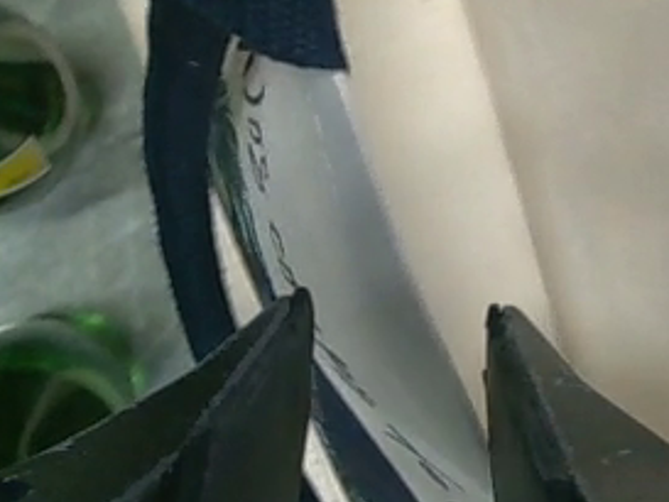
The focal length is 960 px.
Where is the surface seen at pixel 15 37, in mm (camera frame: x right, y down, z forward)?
(-87, -59, 270)

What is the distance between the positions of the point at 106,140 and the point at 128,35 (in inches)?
1.65

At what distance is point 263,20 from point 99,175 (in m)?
0.260

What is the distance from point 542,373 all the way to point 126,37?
1.000 feet

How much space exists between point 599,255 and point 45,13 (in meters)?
0.233

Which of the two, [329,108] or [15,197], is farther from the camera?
[15,197]

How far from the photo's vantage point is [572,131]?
14.37 inches

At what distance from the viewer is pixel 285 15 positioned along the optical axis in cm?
12.9

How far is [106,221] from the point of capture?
1.248 ft

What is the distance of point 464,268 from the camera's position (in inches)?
16.10

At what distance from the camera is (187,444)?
0.091 meters

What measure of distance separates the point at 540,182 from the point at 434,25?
8.0 cm

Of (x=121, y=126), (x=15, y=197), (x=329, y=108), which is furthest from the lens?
(x=121, y=126)

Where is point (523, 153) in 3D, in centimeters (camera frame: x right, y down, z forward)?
(8.1, -4.2, 40.3)

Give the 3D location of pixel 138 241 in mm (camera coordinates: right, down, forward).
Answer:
(-75, -4, 383)

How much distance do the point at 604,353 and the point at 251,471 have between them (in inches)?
11.79

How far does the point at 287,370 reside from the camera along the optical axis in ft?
0.431

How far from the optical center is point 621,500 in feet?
0.244

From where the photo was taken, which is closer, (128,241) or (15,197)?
(15,197)

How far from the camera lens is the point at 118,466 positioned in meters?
0.086

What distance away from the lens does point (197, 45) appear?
0.526ft

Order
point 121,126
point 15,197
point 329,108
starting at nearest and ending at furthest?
point 329,108, point 15,197, point 121,126
